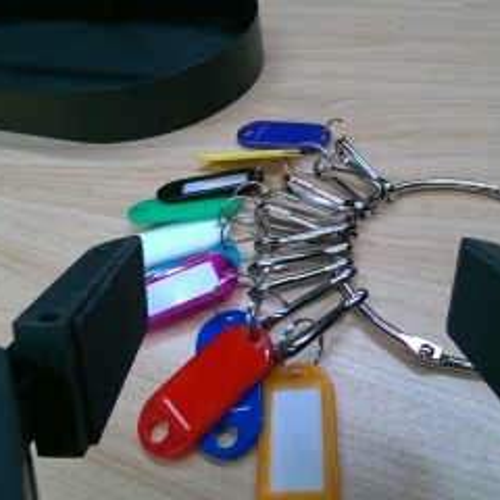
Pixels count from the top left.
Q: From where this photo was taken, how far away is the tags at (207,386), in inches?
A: The depth is 5.2 in.
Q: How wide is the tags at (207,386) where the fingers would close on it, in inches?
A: 0.8 in, roughly.
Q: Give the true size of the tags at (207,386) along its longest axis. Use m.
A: 0.048 m or so.
